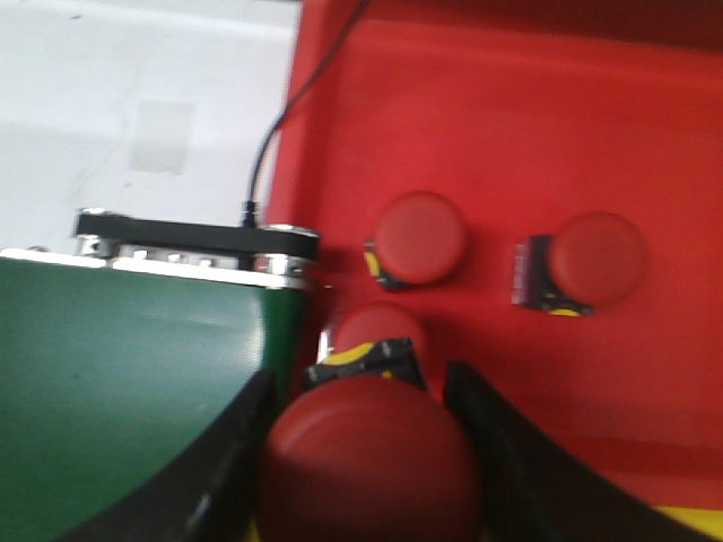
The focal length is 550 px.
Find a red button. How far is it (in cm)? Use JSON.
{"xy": [599, 254], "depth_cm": 22.2}
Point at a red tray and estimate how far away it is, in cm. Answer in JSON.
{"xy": [540, 113], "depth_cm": 30.8}
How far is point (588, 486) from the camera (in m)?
0.07
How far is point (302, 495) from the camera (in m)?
0.08
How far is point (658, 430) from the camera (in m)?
0.28
